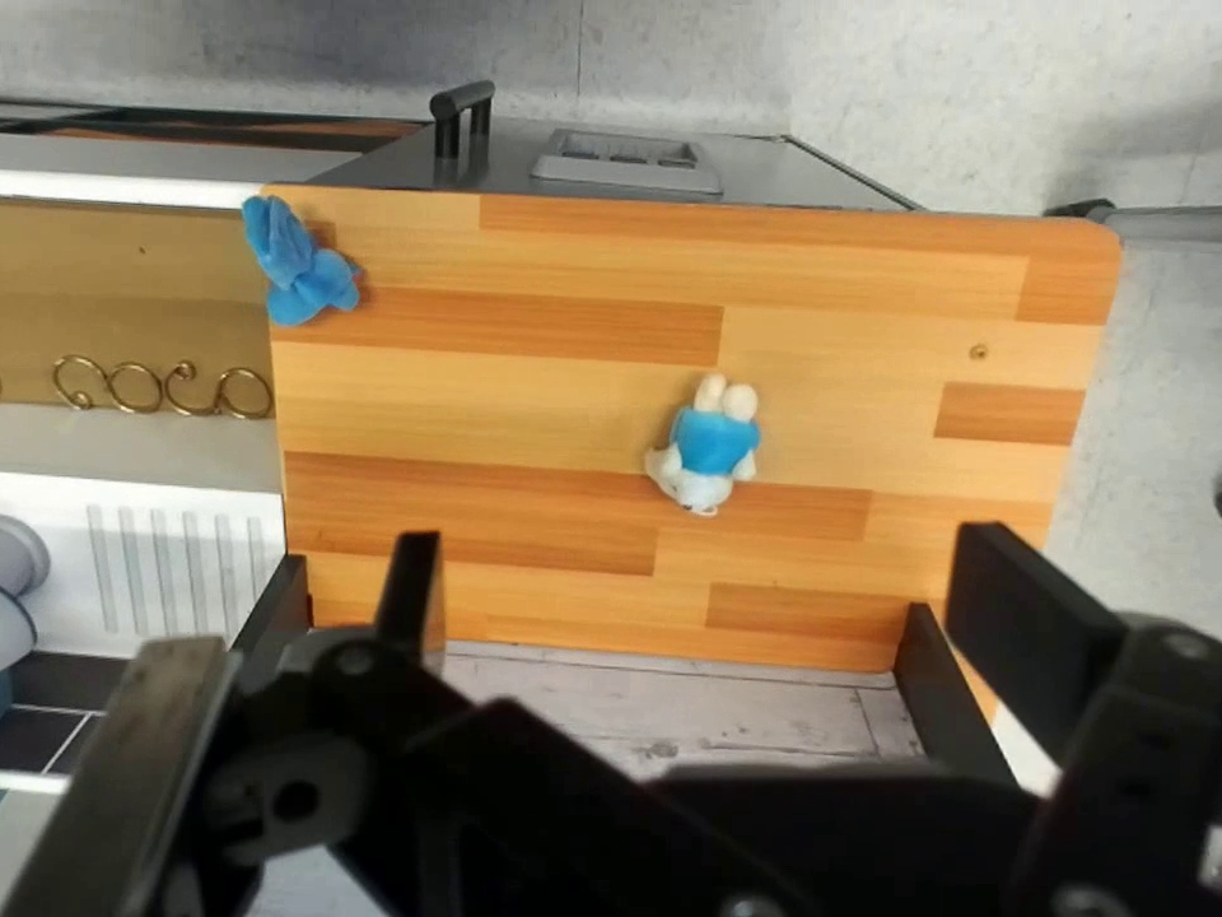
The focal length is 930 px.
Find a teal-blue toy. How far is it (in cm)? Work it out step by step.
Position in the image: (304, 265)
Opposite edges: (290, 208), (320, 313)
Span in the image = √((320 - 290)² + (313 - 208)²) = 109 px
Actual span ≈ 4.8 cm
Distance = focal length · actual span / span in the image = 930 · 4.8 / 109 = 41.0 cm
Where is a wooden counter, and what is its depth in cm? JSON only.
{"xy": [881, 294], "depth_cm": 43.8}
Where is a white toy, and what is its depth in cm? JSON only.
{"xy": [712, 443], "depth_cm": 45.7}
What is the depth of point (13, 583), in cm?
52.2
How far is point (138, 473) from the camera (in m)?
0.526
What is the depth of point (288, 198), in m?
0.444
